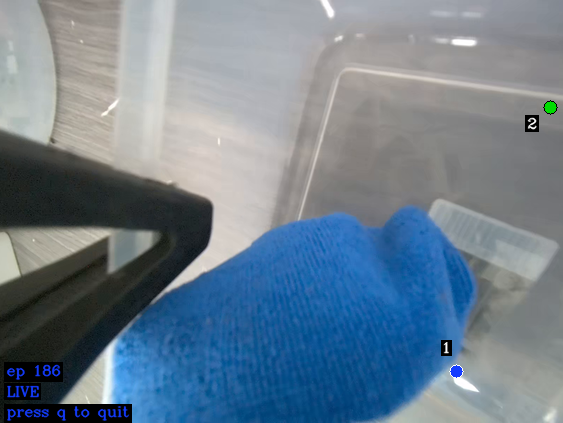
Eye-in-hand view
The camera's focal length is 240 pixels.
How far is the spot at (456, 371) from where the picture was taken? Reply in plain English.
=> The camera is separated from the spot at (456, 371) by 9.5 cm.
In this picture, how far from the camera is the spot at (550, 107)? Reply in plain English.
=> In camera coordinates, the spot at (550, 107) has a depth of 7.2 cm.
